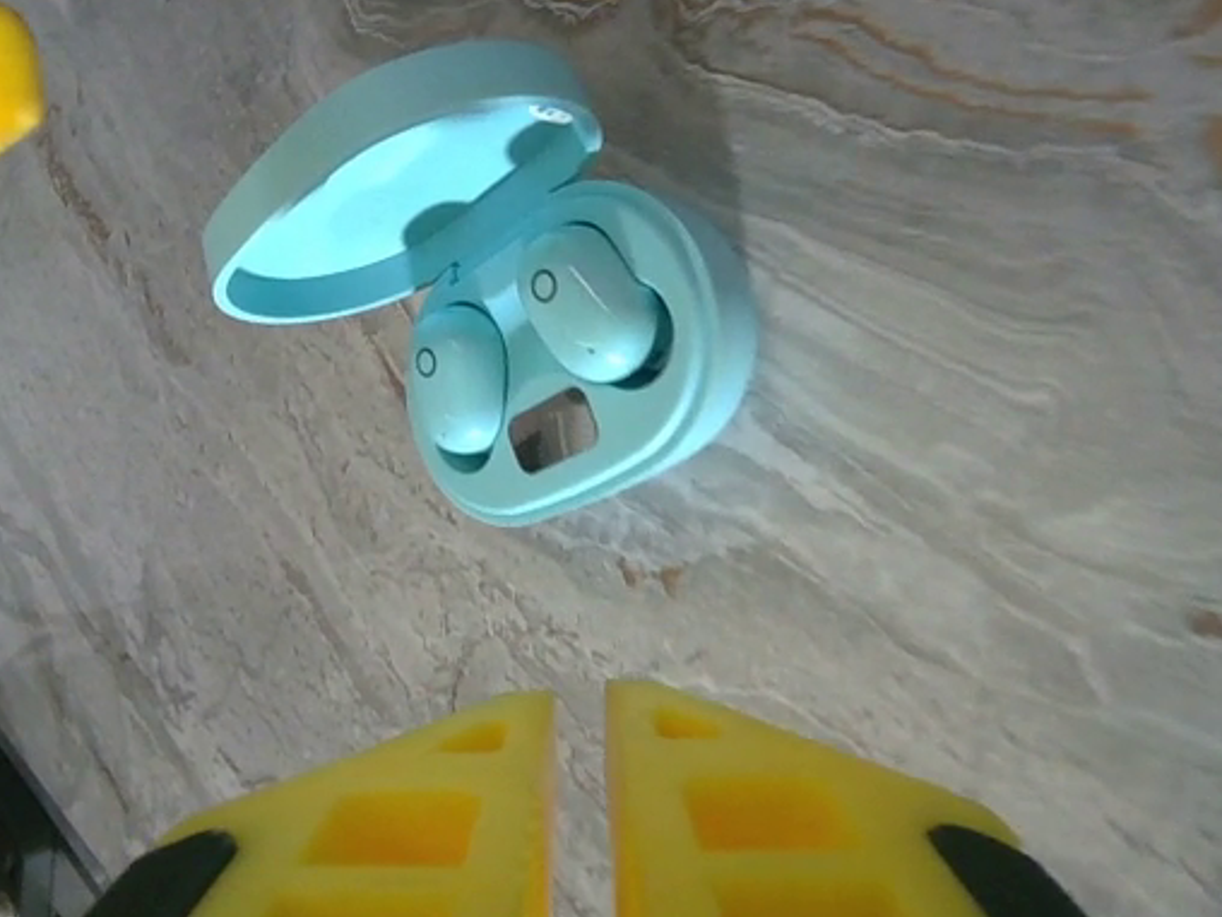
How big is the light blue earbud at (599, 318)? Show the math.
True size ~ 2.1 cm
Endpoints: (532, 241), (641, 367)
Size in pixels = sqrt((641 - 532)**2 + (367 - 241)**2) = 167 px
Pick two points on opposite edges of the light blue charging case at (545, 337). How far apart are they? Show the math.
True size ~ 5.9 cm
Endpoints: (316, 108), (672, 464)
Size in pixels = sqrt((672 - 316)**2 + (464 - 108)**2) = 503 px
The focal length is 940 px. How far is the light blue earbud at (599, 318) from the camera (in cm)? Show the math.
Depth = focal length * true size / size in pixels = 940 * 2.1 / 167 = 11.8 cm
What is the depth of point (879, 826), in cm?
6.4
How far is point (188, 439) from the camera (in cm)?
23.3
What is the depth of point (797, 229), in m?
0.122
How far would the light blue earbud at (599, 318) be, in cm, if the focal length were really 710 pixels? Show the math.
Depth = focal length * true size / size in pixels = 710 * 2.1 / 167 = 8.9 cm
